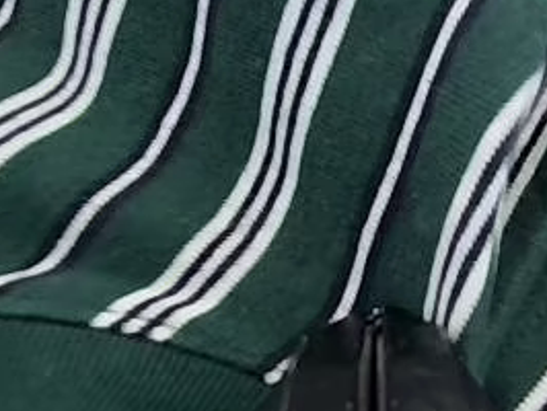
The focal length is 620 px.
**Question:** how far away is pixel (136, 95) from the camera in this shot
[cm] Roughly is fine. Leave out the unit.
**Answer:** 13

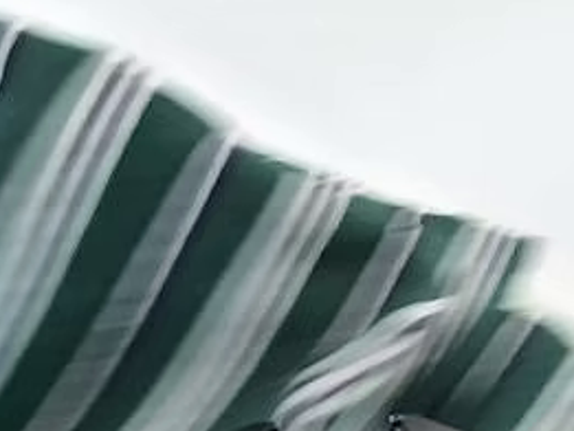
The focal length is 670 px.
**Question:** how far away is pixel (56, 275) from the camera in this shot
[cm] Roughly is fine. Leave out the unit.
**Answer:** 16

